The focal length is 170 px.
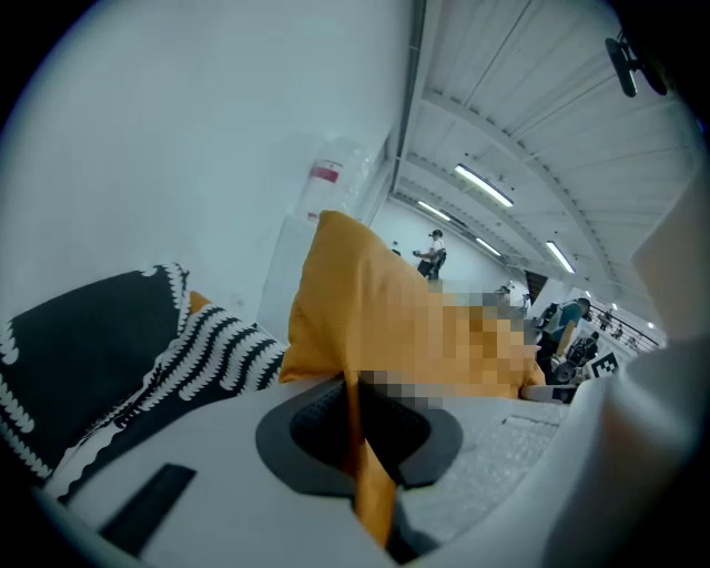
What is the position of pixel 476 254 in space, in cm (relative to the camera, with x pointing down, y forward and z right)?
(-118.3, 541.0, 448.5)

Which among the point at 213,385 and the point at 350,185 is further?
the point at 350,185

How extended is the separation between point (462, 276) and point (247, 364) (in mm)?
6783

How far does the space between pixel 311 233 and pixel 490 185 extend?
322.2 centimetres

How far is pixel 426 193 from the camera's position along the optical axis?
4822 mm

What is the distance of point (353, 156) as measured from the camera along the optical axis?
0.773 m

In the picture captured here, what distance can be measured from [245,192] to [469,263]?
6835 millimetres

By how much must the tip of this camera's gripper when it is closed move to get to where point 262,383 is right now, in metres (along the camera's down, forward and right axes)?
(0.202, 0.265, -0.252)

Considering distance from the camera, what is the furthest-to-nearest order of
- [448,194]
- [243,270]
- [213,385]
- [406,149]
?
[448,194] → [406,149] → [243,270] → [213,385]

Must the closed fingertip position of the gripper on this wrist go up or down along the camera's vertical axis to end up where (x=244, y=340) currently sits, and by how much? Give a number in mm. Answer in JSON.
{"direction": "down", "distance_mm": 97}

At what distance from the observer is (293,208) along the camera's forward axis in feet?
2.867

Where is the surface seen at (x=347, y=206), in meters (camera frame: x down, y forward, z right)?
(-0.468, 0.933, -0.044)

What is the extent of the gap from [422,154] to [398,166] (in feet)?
2.798

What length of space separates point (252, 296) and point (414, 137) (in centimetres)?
374.4

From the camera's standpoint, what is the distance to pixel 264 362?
1.296 feet

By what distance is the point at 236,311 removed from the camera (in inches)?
31.57

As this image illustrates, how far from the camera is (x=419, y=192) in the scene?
4.857 metres

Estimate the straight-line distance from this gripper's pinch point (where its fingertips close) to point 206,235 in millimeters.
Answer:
649

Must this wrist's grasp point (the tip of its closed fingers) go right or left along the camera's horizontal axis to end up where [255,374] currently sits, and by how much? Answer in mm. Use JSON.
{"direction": "left", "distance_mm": 272}

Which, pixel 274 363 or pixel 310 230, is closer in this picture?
pixel 274 363

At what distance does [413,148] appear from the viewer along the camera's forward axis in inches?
113.63

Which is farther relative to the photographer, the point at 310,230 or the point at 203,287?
the point at 310,230

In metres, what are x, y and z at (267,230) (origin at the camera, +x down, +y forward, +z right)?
(-0.282, 0.765, -0.437)

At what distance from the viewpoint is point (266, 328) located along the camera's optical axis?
1.083 meters

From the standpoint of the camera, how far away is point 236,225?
0.561 m

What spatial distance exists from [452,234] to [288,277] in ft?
20.437

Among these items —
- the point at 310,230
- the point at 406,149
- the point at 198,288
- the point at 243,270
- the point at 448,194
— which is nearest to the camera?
the point at 198,288
